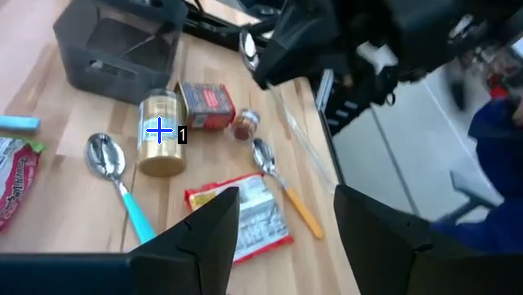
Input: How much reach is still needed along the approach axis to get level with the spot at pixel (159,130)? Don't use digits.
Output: twenty-two centimetres
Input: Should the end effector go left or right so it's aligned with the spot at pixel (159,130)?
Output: left
